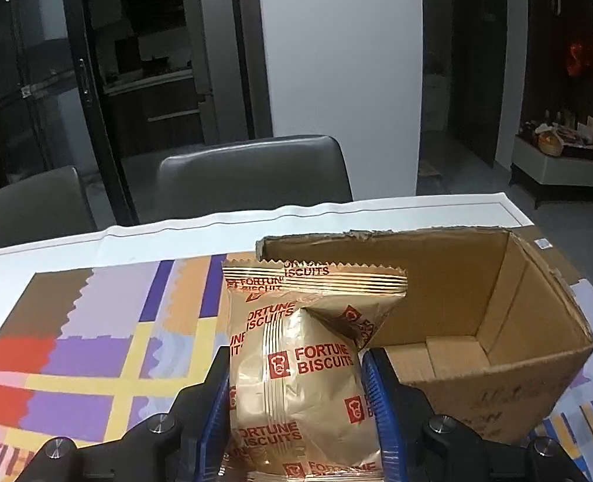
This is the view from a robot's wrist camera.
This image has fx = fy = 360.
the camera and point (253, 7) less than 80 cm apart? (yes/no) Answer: No
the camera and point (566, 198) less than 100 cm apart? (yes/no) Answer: No
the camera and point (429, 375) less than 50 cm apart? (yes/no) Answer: Yes
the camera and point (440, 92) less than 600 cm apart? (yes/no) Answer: Yes
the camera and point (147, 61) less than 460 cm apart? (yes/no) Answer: Yes
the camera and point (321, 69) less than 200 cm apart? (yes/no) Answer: Yes
